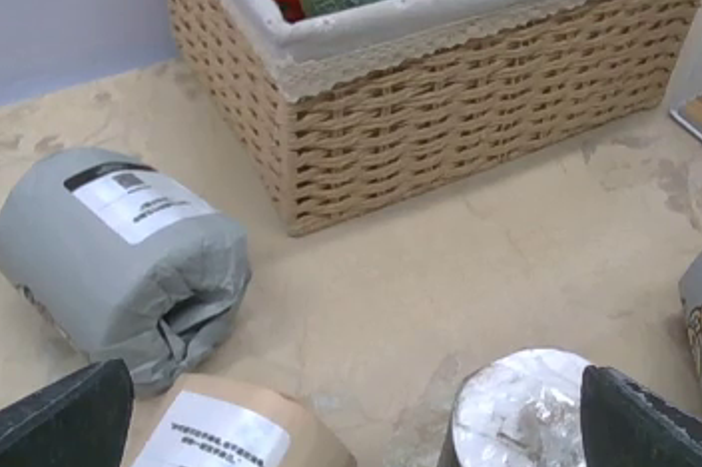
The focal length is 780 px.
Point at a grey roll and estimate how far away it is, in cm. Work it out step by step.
Position in the image: (118, 254)
Endpoints: (15, 188), (226, 335)
Size in pixels = sqrt((226 - 15)^2 + (335 - 188)^2) = 257 px
Actual size ≈ 14.7 cm
Distance from the camera = focal length * actual size / size in pixels = 780 * 14.7 / 257 = 44.6 cm
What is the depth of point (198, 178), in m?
0.585
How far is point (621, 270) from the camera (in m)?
0.556
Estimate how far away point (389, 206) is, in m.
0.579
